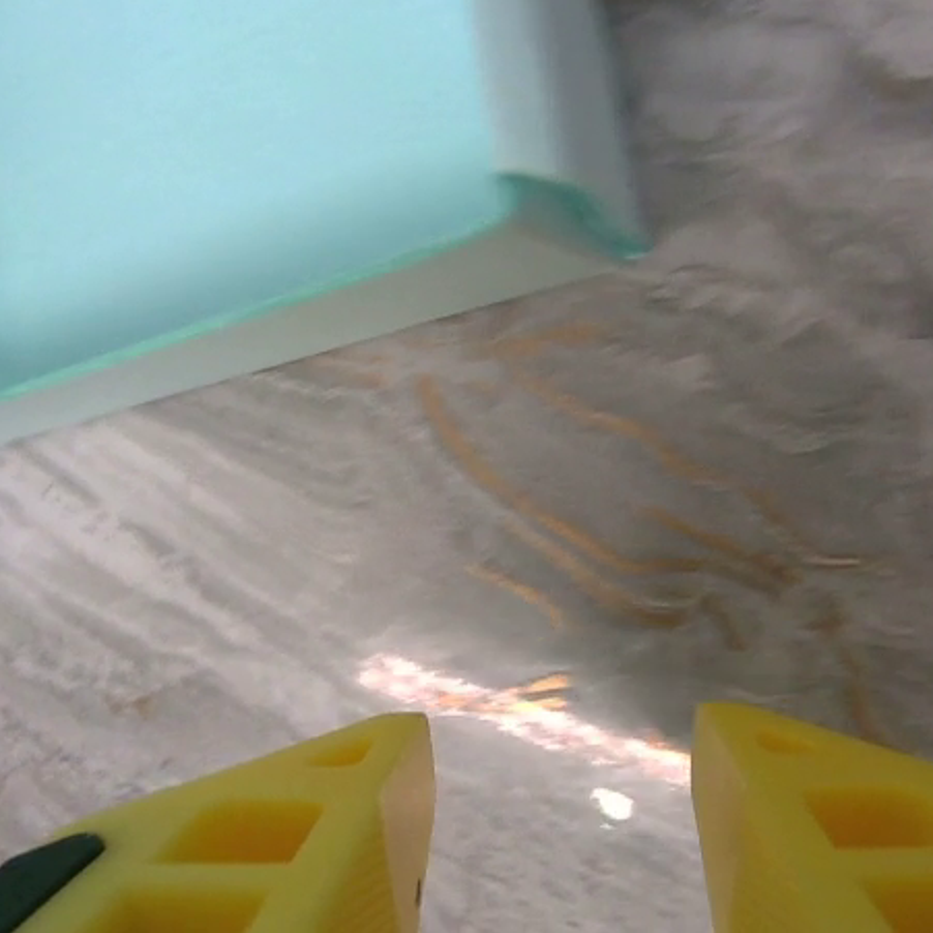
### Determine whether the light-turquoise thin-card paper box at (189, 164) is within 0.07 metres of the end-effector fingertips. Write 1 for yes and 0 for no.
0

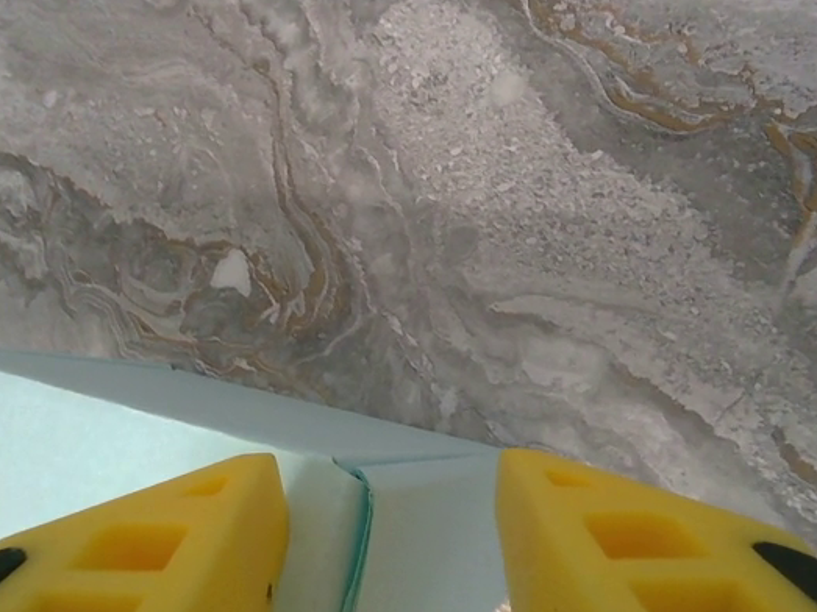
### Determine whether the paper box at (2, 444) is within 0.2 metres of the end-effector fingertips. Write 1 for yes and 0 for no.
1

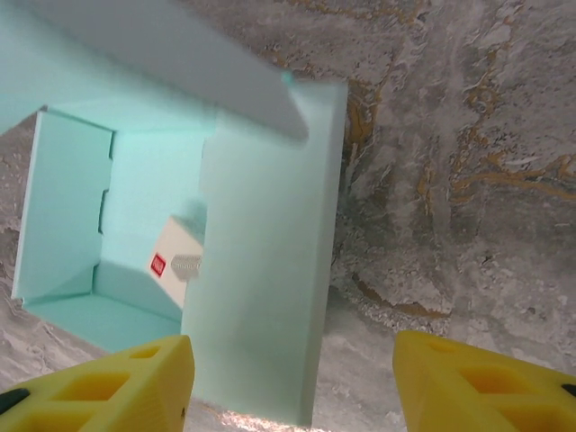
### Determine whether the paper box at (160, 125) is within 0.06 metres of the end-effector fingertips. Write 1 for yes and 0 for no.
0

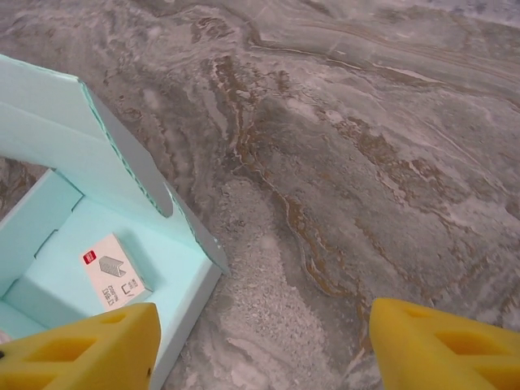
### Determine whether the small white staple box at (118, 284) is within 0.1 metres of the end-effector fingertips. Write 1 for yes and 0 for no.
0

